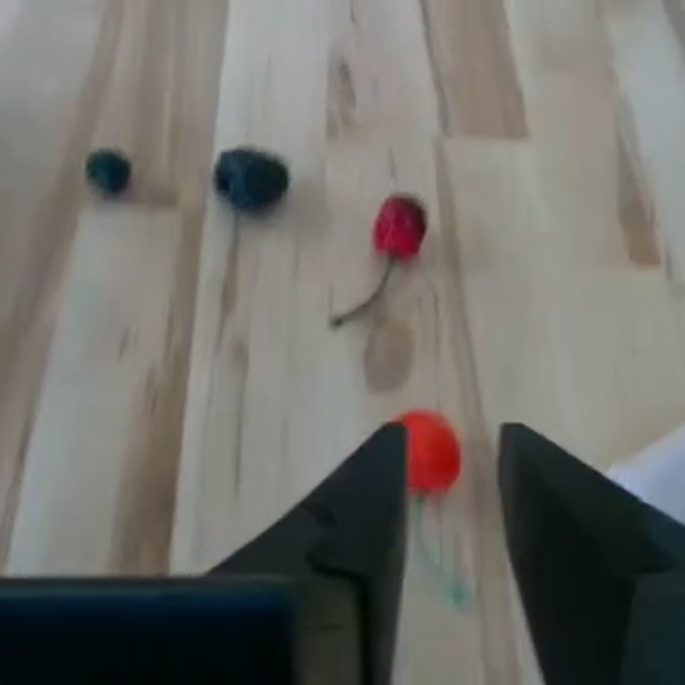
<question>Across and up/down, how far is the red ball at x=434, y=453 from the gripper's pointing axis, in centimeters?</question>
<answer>left 0.2 and down 3.8</answer>
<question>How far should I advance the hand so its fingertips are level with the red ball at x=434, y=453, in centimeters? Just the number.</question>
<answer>6.7</answer>
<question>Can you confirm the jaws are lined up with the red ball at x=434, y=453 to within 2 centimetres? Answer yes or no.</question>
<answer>No.</answer>
